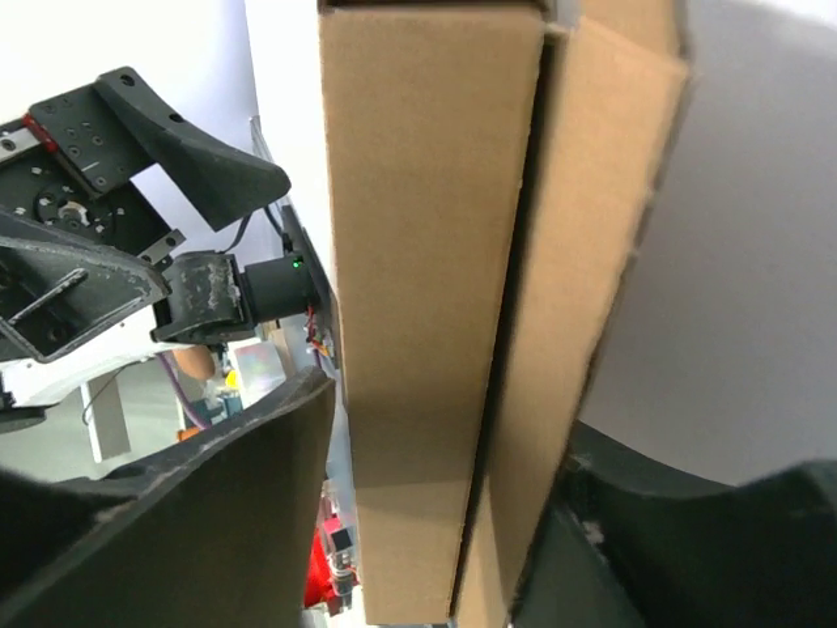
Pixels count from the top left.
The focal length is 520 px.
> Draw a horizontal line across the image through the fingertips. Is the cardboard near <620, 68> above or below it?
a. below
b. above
b
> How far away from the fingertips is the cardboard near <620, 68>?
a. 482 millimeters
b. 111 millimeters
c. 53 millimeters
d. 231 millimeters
b
